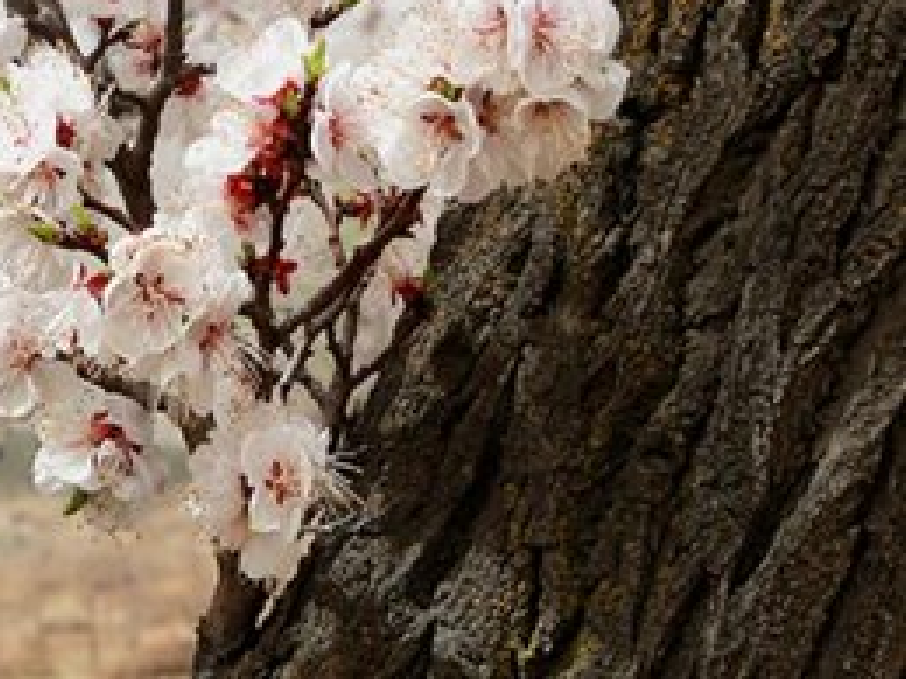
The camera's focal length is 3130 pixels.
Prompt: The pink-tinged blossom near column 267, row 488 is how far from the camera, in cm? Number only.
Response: 66.6

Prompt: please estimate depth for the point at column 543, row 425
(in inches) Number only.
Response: 26.0

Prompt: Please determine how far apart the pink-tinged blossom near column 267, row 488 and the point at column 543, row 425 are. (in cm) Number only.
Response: 6.0

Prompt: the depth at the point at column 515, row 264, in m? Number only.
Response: 0.673

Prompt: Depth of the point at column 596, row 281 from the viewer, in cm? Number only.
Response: 66.2

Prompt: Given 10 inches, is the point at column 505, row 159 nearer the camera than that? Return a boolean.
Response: False

